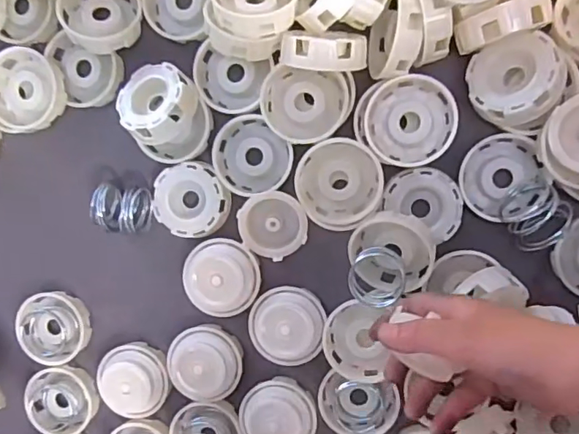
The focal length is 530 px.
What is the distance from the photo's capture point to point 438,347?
28.8 cm

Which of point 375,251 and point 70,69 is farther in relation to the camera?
point 70,69

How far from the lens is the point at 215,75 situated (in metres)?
0.42

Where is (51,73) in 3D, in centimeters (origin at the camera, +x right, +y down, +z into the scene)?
(-18.4, -11.0, 41.2)

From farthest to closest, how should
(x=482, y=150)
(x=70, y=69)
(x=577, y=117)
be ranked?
(x=70, y=69) > (x=482, y=150) > (x=577, y=117)

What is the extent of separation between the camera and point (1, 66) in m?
0.43

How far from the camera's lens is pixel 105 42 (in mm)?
409

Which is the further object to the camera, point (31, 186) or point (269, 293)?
point (31, 186)

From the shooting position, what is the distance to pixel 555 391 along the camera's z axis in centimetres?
26.7

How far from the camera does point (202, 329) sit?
42.5cm

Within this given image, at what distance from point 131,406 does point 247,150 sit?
229 millimetres

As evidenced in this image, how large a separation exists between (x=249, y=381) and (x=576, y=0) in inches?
14.60

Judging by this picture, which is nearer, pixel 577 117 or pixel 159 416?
pixel 577 117

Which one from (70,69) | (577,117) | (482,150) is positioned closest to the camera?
(577,117)

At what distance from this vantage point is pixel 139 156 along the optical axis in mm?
442

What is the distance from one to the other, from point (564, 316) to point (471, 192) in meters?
0.11

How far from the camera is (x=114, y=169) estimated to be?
448 mm

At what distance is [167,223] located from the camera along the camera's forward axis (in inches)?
16.64

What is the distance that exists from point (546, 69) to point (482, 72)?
0.04m

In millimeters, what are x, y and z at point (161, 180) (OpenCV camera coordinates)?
(-102, -28, 421)

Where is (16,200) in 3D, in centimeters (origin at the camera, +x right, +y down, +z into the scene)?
(-24.3, -1.4, 46.7)

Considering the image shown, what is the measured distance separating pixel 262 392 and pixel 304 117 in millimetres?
219

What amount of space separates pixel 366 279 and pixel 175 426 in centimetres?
20.3
